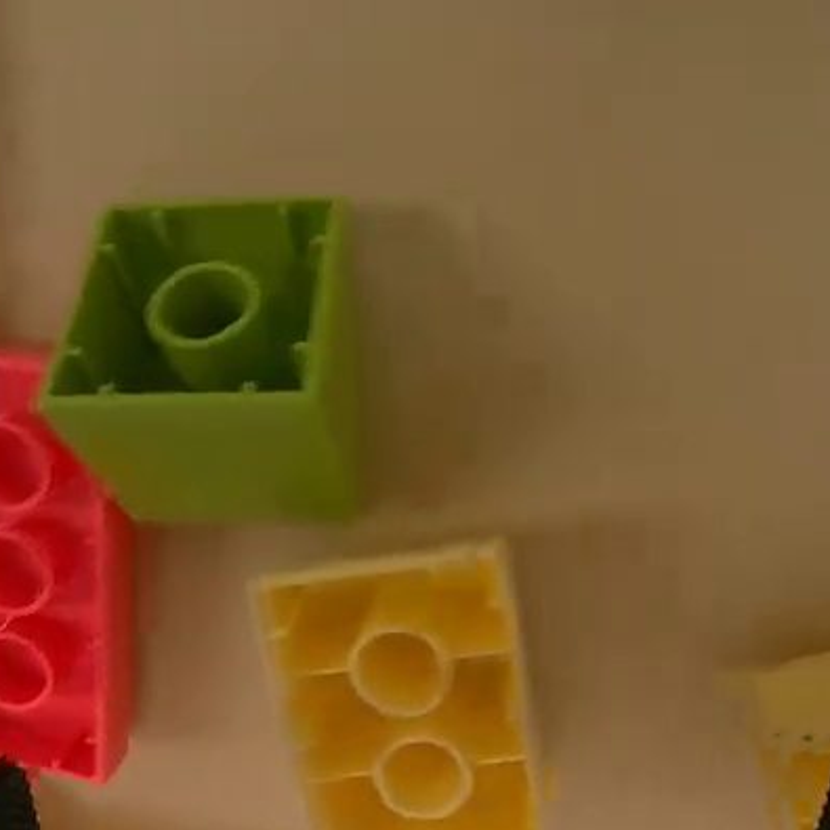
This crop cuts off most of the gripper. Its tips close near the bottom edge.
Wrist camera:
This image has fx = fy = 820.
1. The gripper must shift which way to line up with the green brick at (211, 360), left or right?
From what I can see, left.
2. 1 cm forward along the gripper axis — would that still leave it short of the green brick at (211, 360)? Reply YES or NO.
YES.
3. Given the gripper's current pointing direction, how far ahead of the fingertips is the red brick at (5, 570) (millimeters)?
39 mm ahead.
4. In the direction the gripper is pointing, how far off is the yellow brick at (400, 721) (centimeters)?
The yellow brick at (400, 721) is 1.9 cm ahead.
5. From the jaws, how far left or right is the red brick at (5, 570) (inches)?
Roughly 2.6 in to the left for the red brick at (5, 570).
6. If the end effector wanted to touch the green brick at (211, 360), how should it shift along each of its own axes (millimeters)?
Using the gripper's own axes, the move from the fingertips to the green brick at (211, 360) is 27 mm to the left, 45 mm up and 26 mm forward.
